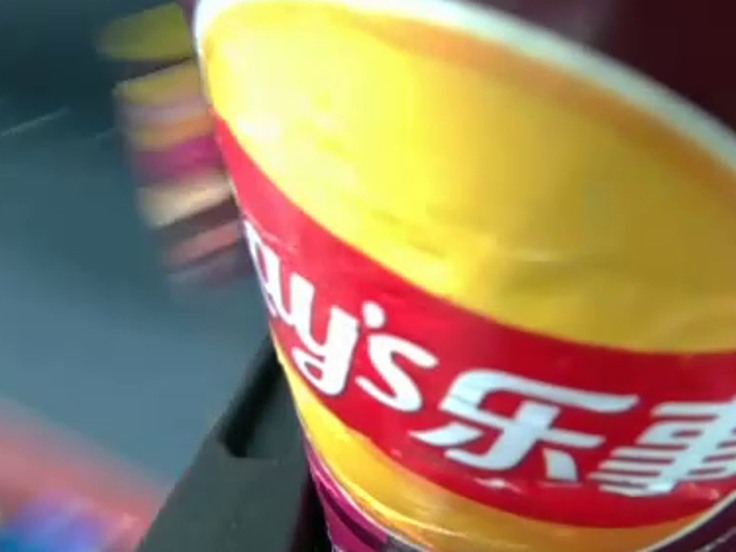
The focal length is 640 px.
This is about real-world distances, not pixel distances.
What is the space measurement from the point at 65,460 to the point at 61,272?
0.666 ft

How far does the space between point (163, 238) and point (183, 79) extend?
8.16 inches

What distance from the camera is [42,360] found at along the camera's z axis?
1.700 feet

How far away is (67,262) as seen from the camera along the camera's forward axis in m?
0.61

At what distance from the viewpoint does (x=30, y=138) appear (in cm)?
75.2

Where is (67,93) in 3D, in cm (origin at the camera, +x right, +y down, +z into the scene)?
(-29.7, -18.3, 69.0)

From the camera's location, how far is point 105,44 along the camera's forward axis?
62.3cm

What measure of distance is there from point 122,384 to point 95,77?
32.4 cm

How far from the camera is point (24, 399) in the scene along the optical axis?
49.1 cm

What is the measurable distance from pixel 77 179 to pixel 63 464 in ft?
1.16

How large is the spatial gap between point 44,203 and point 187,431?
0.33 m

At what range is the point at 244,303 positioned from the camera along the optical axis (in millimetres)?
561

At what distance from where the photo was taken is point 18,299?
0.57 meters

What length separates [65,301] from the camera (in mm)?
567

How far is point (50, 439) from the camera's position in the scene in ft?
1.52

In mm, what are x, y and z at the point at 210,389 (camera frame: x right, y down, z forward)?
(-113, 84, 492)

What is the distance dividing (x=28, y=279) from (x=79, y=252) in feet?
0.15

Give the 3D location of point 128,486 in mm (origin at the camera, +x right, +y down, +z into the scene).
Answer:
(-152, 135, 434)
